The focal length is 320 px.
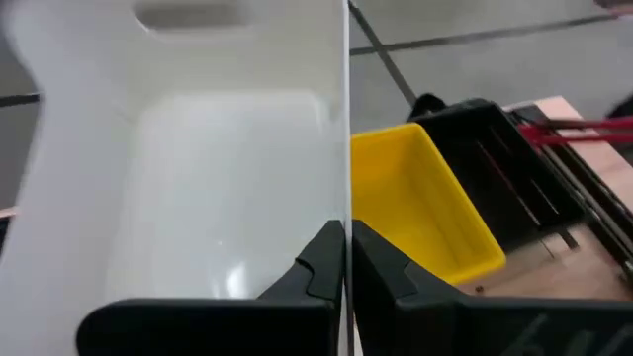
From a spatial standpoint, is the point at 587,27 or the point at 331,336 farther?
the point at 587,27

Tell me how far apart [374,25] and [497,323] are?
2.39m

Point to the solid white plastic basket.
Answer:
(198, 178)

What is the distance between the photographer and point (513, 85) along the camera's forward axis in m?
1.92

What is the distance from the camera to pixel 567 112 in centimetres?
68.0

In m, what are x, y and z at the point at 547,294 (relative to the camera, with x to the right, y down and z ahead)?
(0.345, 0.171, 0.476)

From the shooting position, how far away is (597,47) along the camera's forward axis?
86.55 inches

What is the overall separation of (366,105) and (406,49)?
581 millimetres

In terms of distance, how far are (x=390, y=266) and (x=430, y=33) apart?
2.43 m

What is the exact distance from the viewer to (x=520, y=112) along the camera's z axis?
0.65m

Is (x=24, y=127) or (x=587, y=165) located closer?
(x=587, y=165)

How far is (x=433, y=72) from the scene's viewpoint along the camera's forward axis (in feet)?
6.33

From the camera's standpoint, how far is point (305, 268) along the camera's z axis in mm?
70

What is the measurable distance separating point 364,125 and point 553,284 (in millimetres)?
1287

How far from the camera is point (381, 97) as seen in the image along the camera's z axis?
179.9 cm

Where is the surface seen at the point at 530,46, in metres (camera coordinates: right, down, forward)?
(1.439, -0.907, 2.147)

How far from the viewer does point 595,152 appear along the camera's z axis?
62.9cm

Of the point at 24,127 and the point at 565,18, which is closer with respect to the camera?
the point at 24,127
